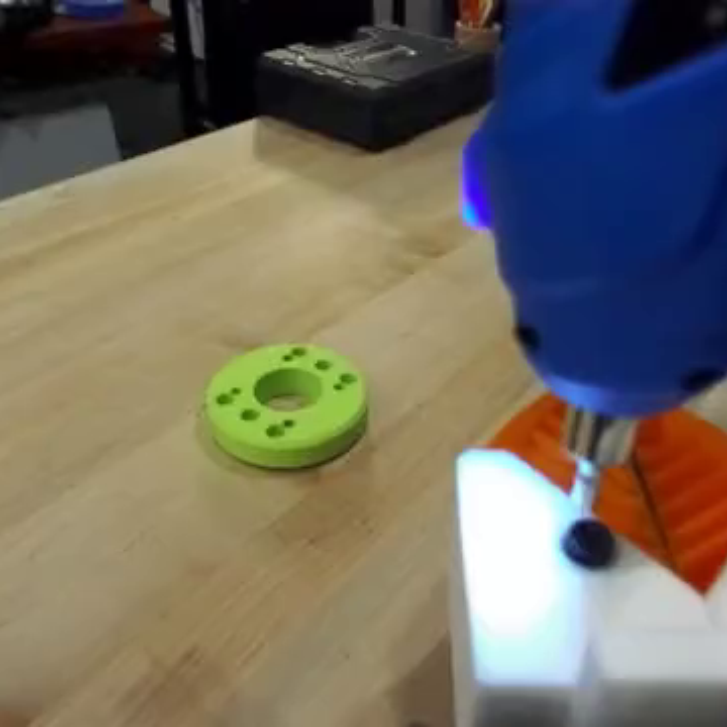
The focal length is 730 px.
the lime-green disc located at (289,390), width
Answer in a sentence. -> The width of the lime-green disc located at (289,390) is 8.6 centimeters.
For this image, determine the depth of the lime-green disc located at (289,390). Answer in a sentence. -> The camera sees the lime-green disc located at (289,390) at a depth of 42.9 centimeters.
